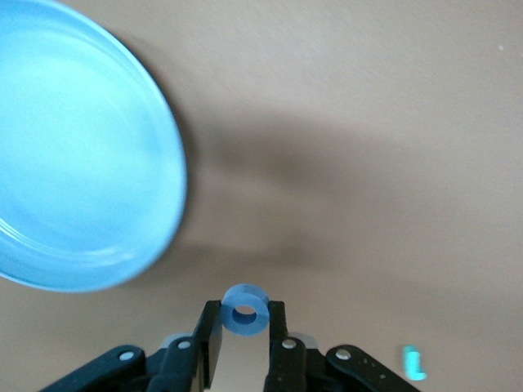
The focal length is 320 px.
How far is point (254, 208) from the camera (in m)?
0.238
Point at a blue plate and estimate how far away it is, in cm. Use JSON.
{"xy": [93, 180], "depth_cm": 23.1}
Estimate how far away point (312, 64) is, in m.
0.205
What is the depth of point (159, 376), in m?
0.092
